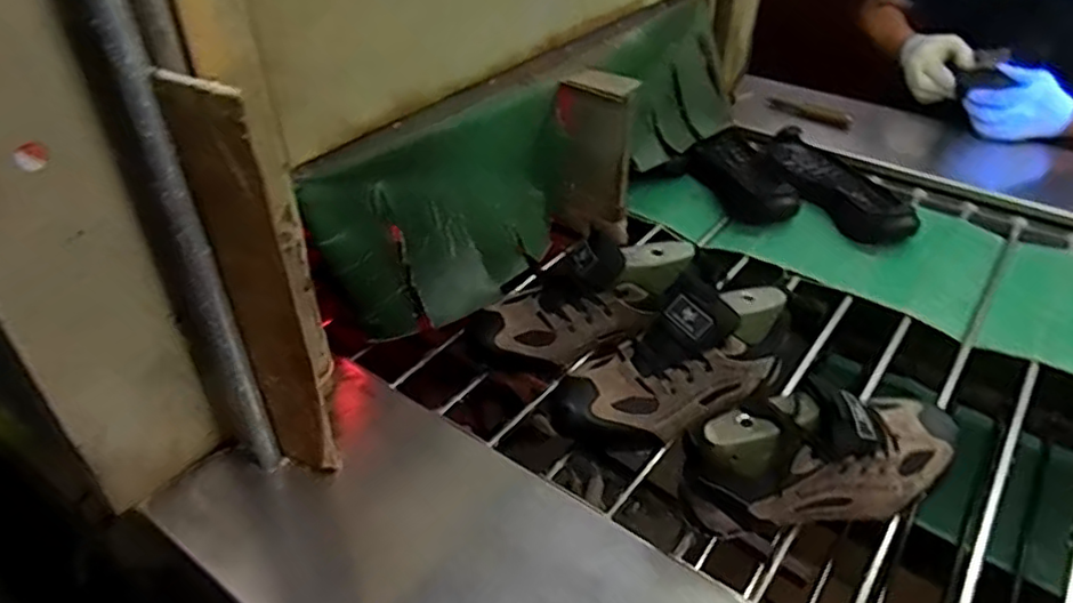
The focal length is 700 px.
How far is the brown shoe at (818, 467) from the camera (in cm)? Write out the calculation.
Edge pixels: (682, 469), (958, 435)
Real size parallel to the image plane ≈ 24.5 cm
Apparent size = √((958 - 682)² + (469 - 435)²) = 278 px
Depth = focal length × real size / apparent size = 700 × 24.5 / 278 = 61.7 cm
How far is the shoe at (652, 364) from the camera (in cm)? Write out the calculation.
Edge pixels: (593, 445), (776, 287)
Real size parallel to the image plane ≈ 24.3 cm
Apparent size = √((776 - 593)² + (445 - 287)²) = 242 px
Depth = focal length × real size / apparent size = 700 × 24.3 / 242 = 70.3 cm
